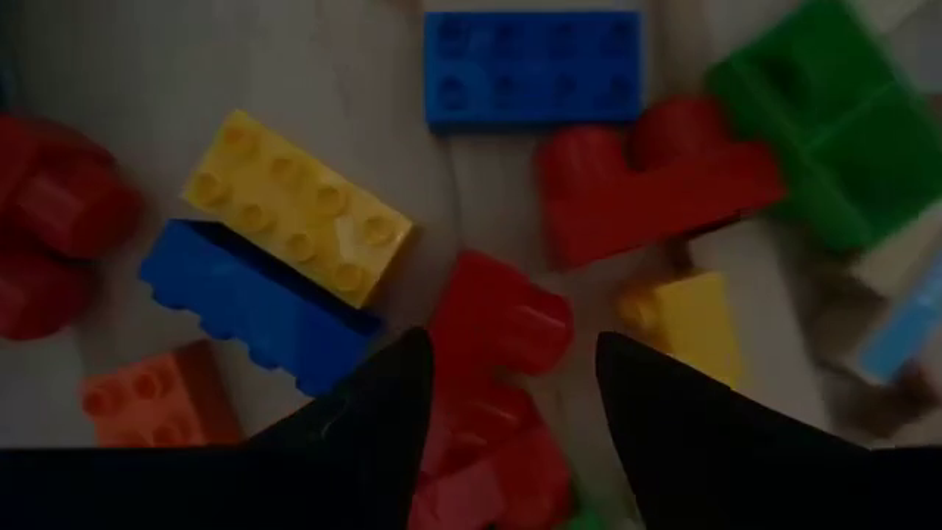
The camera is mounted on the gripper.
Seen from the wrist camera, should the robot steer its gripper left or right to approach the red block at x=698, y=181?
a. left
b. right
b
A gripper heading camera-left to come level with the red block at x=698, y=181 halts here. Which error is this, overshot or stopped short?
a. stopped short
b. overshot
b
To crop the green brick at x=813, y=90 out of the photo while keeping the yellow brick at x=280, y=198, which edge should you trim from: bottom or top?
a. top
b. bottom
a
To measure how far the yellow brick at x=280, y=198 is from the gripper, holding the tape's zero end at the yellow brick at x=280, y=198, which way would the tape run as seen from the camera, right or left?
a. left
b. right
b
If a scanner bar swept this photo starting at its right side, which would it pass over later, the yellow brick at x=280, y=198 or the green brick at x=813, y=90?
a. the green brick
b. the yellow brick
b
